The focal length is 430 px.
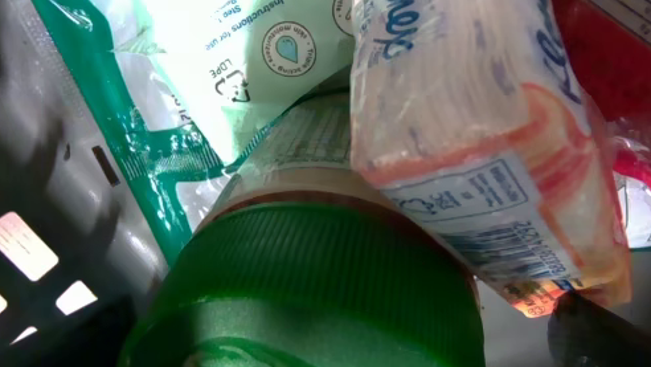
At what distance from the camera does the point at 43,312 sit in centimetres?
15.9

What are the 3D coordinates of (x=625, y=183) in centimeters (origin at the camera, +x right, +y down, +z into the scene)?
(9.0, 0.0, 12.5)

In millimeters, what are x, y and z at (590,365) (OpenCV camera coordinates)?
(51, 34, 81)

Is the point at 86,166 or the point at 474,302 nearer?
the point at 474,302

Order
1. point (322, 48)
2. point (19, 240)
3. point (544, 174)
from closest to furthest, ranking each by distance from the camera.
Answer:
1. point (544, 174)
2. point (322, 48)
3. point (19, 240)

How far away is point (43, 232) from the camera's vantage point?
0.548 ft

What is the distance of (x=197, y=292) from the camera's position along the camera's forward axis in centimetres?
6.7

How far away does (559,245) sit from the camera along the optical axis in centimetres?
6.7

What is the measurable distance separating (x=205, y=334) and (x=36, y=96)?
0.444ft

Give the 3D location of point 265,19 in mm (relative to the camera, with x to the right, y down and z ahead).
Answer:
(-14, -37, 97)

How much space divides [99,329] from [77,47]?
0.309 feet

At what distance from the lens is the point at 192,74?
0.359 ft

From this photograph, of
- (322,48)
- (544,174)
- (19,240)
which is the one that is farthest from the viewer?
(19,240)

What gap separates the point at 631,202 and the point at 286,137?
10.8 cm

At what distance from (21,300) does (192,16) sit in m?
0.122

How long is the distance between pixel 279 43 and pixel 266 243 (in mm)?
50

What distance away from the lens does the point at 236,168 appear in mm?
145

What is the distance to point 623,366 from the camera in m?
0.071

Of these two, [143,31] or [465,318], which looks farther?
[143,31]

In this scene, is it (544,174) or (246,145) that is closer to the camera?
(544,174)

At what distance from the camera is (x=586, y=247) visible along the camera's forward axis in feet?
0.225

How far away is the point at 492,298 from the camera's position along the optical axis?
0.167m

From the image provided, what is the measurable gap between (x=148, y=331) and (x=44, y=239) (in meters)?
0.124
